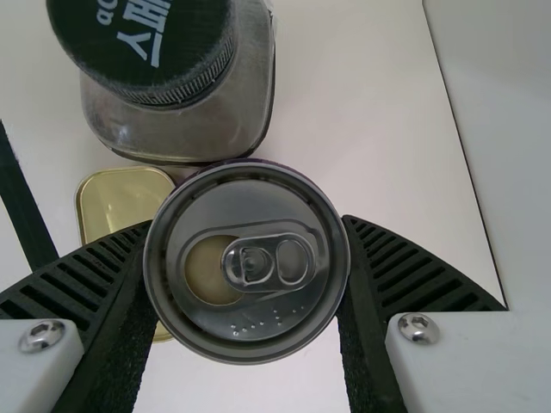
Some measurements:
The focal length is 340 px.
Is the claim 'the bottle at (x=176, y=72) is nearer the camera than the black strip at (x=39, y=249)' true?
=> Yes
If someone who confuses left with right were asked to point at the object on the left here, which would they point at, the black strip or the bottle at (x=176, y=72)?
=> The bottle
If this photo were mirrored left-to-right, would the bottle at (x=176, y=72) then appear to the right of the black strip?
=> No
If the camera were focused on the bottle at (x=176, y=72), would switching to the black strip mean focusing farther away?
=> Yes
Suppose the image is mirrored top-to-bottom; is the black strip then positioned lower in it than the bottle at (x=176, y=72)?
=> No
